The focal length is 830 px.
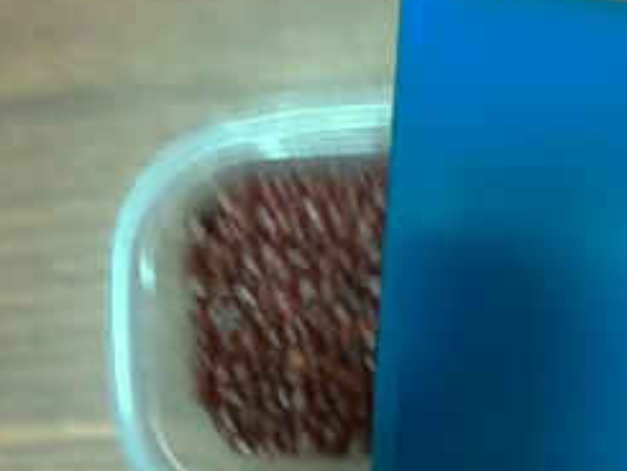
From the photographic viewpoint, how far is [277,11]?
11.55 inches

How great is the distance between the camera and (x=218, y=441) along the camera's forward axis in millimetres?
273

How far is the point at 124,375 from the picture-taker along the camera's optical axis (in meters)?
0.223

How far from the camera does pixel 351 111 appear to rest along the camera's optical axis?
22.2 centimetres

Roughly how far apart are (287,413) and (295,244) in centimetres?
5.3

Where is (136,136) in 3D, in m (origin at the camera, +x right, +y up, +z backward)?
(-0.060, 0.034, -0.295)

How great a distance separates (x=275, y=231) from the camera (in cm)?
26.0

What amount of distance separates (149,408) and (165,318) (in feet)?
0.131

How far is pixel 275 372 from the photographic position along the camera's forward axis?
0.262 m

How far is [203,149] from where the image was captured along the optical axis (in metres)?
0.222

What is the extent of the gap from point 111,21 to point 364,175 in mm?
109

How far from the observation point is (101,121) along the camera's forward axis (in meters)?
0.296

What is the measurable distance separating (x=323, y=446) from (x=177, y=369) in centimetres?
5.1

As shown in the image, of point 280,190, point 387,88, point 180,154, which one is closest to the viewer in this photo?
point 180,154

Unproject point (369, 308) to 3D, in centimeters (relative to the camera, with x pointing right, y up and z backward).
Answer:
(1.8, -2.3, -26.3)

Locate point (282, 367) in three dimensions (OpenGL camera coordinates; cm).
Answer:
(-0.9, -4.1, -26.2)

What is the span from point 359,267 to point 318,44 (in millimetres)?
84

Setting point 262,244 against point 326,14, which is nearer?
point 262,244

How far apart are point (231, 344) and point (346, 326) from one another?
0.119 feet

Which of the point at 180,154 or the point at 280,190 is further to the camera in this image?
the point at 280,190

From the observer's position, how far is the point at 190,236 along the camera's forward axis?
252 mm

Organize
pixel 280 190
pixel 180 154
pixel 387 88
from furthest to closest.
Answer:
pixel 387 88 → pixel 280 190 → pixel 180 154

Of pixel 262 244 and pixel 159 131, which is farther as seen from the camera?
pixel 159 131
